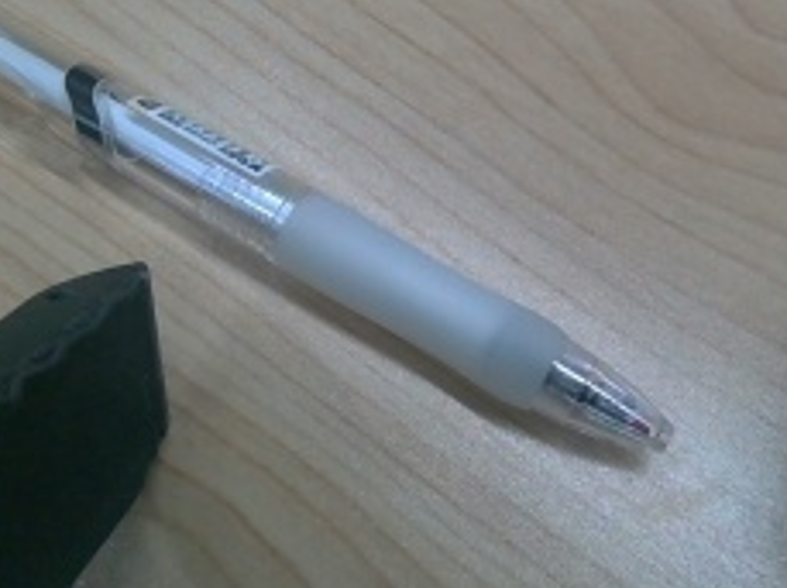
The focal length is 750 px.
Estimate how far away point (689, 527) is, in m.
0.090
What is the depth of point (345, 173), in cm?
11.3
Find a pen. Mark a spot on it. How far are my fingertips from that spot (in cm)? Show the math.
Where the fingertips would meet: at (518, 290), depth ≈ 11.2 cm
Pen: at (493, 342), depth ≈ 9.1 cm
Forward = object depth - fingertip depth = 9.1 - 11.2 = -2.1 cm
Right of the fingertips ≈ -0.5 cm
Down from the fingertips ≈ 0.5 cm
Distance = √(forward² + right² + down²) = √((-2.1)² + (-0.5)² + 0.5²) = 2.2 cm
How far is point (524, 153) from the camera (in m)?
0.115
